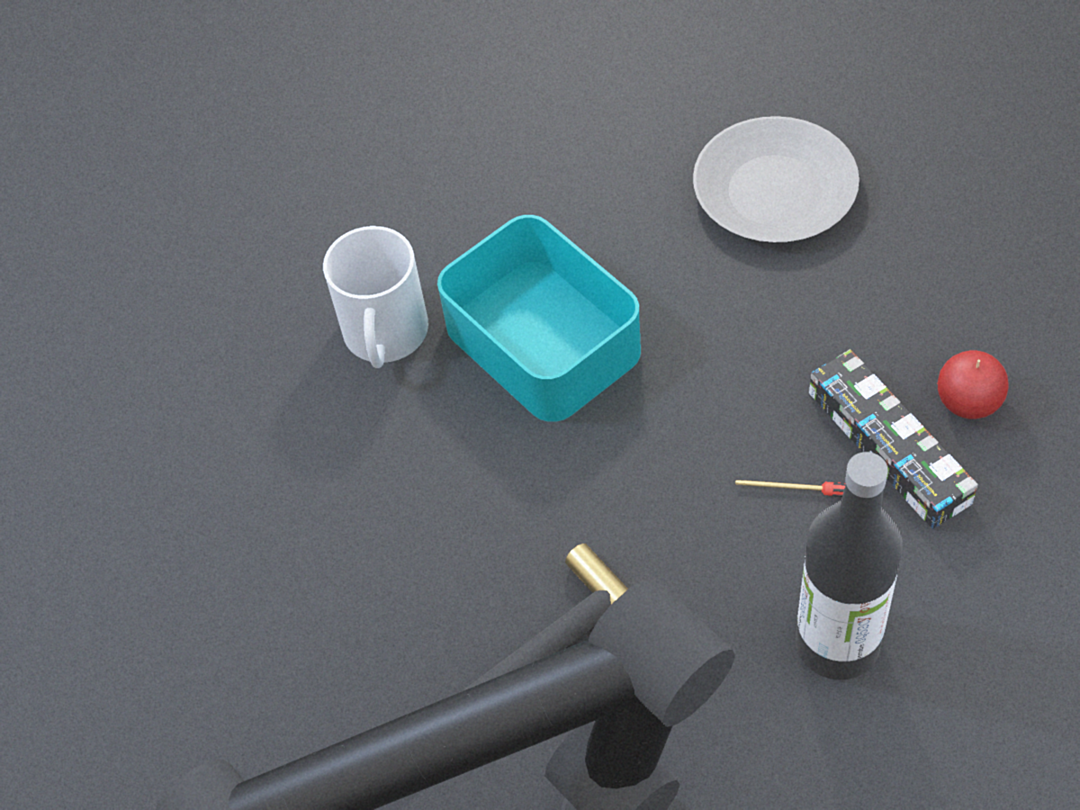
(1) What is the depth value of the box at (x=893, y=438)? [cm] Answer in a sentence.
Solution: The box at (x=893, y=438) is at a depth of 158 centimetres.
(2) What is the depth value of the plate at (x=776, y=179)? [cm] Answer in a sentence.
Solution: The plate at (x=776, y=179) is at a depth of 180 centimetres.
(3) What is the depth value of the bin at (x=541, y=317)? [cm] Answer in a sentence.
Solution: The bin at (x=541, y=317) is at a depth of 173 centimetres.
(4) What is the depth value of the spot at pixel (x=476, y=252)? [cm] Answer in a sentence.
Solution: The spot at pixel (x=476, y=252) is at a depth of 170 centimetres.
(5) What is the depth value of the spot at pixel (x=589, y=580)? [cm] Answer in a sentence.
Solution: The spot at pixel (x=589, y=580) is at a depth of 154 centimetres.
